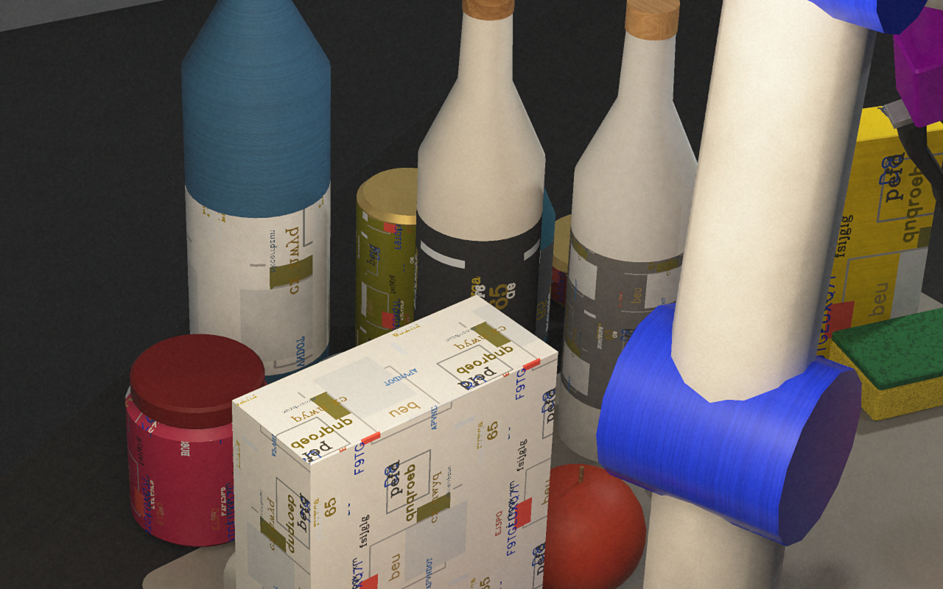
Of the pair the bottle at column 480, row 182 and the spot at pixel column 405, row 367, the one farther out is the bottle at column 480, row 182.
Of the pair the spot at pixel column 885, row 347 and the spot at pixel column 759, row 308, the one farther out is the spot at pixel column 885, row 347.
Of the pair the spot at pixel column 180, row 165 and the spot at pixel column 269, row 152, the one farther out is the spot at pixel column 180, row 165.
